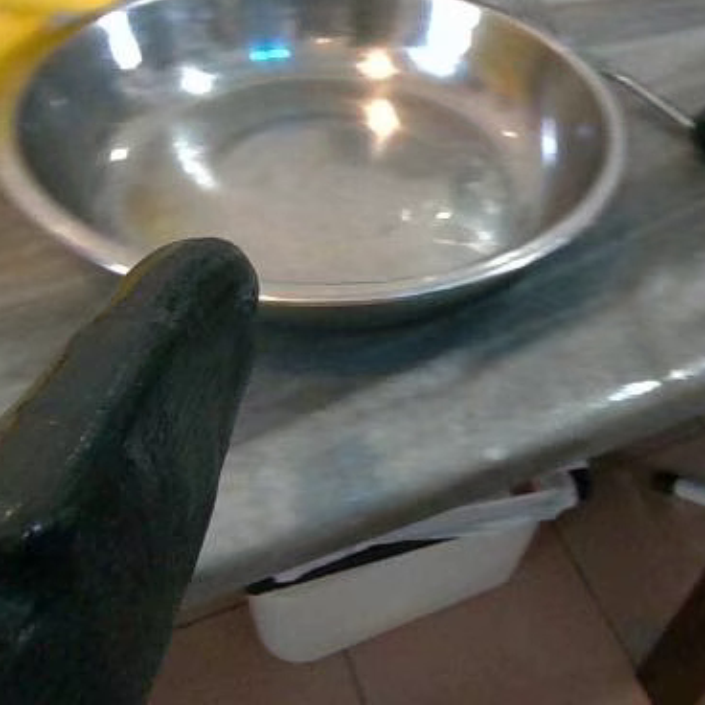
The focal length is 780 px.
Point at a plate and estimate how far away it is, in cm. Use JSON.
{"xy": [305, 138], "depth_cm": 23.9}
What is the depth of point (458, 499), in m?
0.166
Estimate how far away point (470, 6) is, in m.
0.256
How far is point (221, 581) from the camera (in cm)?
14.5
